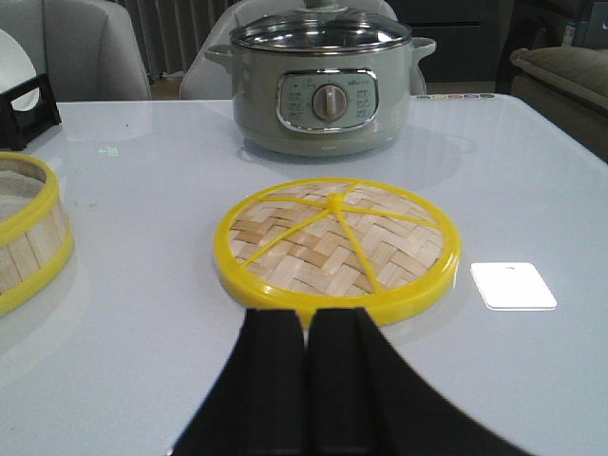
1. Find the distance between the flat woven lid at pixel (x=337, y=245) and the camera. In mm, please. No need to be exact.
approximately 386 mm
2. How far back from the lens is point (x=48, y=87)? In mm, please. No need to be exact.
approximately 735 mm
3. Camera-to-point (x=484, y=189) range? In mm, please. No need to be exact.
approximately 542 mm
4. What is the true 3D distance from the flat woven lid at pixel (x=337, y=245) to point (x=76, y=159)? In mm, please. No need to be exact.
approximately 432 mm
